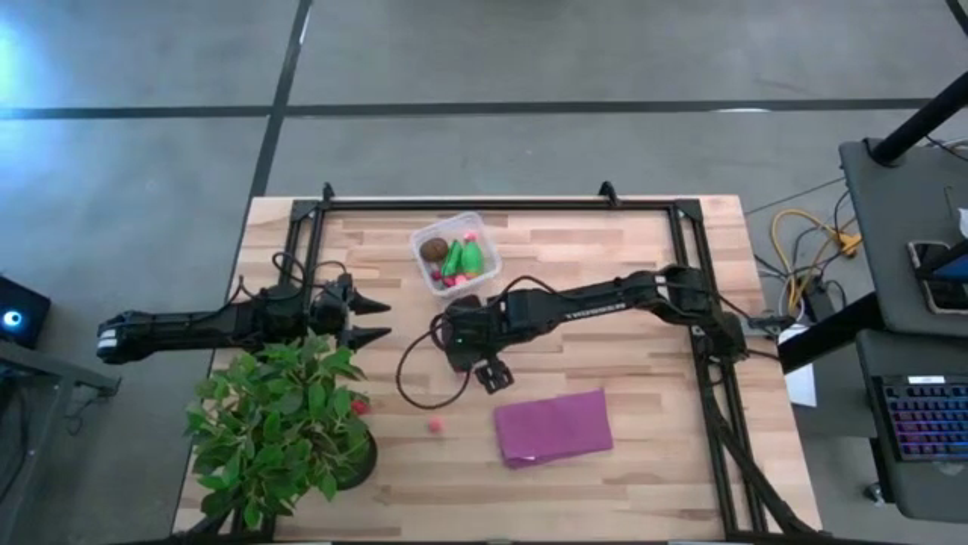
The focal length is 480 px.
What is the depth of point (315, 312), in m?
0.882
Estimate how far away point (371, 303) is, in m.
0.936
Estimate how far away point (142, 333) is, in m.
0.824
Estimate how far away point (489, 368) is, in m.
0.900
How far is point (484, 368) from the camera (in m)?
0.902
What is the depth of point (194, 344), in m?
0.896
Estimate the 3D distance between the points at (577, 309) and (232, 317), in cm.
60.1
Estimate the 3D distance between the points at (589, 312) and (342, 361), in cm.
43.7
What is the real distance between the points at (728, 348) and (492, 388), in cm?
45.0
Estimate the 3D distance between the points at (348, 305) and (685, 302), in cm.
60.2
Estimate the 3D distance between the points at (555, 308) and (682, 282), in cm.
19.3
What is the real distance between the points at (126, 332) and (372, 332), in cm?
41.2
